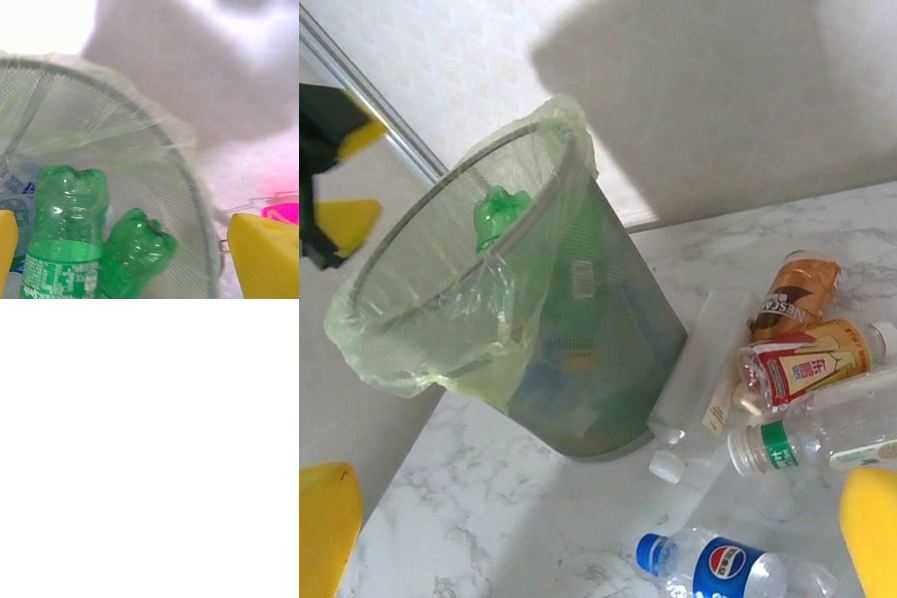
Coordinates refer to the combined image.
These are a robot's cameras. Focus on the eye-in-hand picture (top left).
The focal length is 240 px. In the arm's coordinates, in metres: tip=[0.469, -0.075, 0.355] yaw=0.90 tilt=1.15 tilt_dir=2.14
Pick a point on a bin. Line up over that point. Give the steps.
Bin: at (108, 99)
Going straight down, the gripper lands at: (31, 251)
Gap right in the image ≈ 0.032 m
Gap up in the image ≈ 0.127 m
Image right, in the arm's axes = (cos(yaw), sin(yaw)) = (cos(0.90), sin(0.90)) = (0.622, 0.783)
Image up, in the arm's axes = (-sin(yaw), cos(yaw)) = (-0.783, 0.622)
Move = gap right × image right + gap up × image up = 0.032 × (0.622, 0.783) + 0.127 × (-0.783, 0.622) = (-0.080, 0.104) m
New position = tip + move = (0.469, -0.075) + (-0.080, 0.104) = (0.389, 0.029) m
Distance to move = √((-0.080)² + 0.104²) = 0.131 m
Lined up before moving (within 0.02 m)? 0.131 ≥ 0.02, so no
